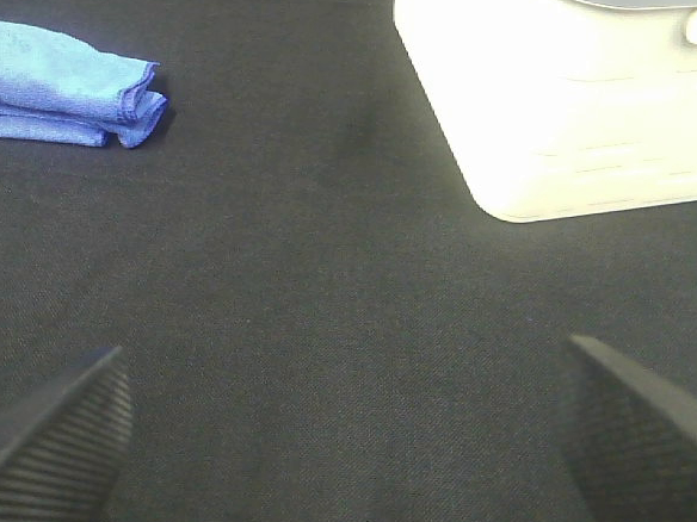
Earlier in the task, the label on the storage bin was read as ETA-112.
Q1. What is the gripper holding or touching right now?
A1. Nothing

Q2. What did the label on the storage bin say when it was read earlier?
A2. ETA-112

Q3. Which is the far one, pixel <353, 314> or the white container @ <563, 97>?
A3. pixel <353, 314>

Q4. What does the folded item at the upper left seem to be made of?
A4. Soft fabric, like microfiber

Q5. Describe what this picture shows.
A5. A folded blue cloth and part of a white container sit on a dark fabric-like surface, with two ridged gripper fingers at the bottom corners.

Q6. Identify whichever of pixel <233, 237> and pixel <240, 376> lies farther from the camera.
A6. pixel <233, 237>

